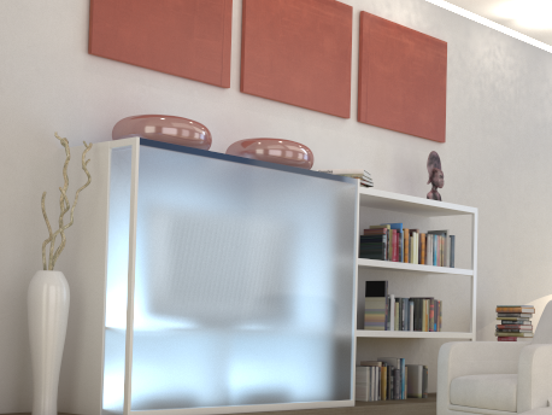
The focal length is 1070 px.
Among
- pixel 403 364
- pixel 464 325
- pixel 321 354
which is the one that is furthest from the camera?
pixel 464 325

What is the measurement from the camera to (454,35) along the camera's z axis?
855cm

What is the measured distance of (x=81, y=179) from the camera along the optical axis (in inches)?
227

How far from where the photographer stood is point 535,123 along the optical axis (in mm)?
9327

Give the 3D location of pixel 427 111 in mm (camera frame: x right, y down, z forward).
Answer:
(1157, -734, 8175)

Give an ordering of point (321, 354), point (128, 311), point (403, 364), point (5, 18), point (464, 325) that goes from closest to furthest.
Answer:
point (128, 311), point (5, 18), point (321, 354), point (403, 364), point (464, 325)

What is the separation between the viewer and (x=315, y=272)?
6.28m

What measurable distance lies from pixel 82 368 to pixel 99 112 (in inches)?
57.2

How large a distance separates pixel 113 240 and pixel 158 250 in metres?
0.23

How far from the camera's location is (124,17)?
626cm

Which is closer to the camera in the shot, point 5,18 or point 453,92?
point 5,18

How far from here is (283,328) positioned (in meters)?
6.07

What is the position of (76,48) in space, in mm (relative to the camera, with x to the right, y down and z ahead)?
(-1071, -854, 6074)

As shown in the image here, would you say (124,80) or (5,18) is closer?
(5,18)

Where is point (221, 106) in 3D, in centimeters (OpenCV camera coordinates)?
(-33, -62, 677)

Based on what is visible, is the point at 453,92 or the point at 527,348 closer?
the point at 527,348

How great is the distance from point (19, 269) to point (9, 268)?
6 cm

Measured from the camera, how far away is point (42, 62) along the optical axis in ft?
19.4

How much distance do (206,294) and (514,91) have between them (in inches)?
174

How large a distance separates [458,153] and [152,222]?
3.68m

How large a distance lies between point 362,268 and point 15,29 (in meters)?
2.95

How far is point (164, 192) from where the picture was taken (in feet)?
18.2

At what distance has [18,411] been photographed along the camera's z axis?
5666 millimetres
